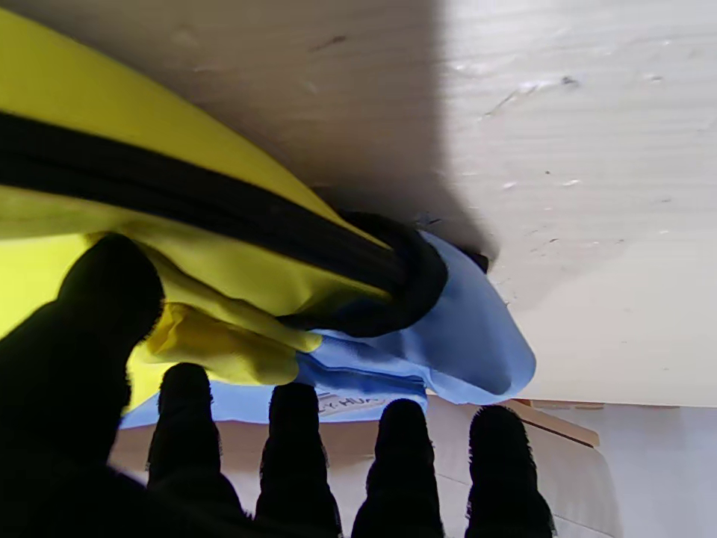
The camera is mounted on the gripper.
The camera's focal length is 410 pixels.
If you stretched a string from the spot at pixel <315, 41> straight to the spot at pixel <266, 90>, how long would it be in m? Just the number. 0.021
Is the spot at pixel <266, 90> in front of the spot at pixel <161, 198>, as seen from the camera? No.
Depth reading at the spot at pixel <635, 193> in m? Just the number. 0.149
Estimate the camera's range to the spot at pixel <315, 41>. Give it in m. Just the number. 0.101
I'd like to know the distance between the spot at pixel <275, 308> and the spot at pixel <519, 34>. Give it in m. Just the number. 0.092
